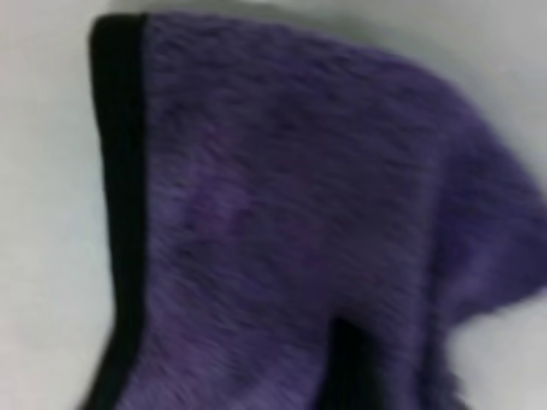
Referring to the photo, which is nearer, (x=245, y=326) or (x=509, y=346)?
(x=245, y=326)

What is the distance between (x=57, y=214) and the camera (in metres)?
0.118

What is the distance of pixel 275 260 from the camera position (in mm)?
113

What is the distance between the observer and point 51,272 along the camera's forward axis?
12.5cm

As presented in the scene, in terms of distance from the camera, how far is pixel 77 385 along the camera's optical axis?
0.143 m

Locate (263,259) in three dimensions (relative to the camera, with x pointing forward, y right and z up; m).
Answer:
(0.113, -0.001, -0.011)

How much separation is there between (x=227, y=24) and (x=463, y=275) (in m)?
0.073

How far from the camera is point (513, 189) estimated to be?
0.113 m

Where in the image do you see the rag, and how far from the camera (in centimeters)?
(282, 213), 11.0 centimeters

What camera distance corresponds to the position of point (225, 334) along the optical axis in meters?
0.118

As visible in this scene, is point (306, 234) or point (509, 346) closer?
point (306, 234)

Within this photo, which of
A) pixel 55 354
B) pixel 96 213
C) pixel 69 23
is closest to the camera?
pixel 69 23

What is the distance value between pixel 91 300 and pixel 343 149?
0.240 ft

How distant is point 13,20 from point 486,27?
0.295 feet

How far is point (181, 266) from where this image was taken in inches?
4.44

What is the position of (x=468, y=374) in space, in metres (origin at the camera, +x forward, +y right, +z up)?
(0.162, 0.062, -0.051)

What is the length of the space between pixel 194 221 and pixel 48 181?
3.3 cm

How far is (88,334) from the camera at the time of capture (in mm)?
134
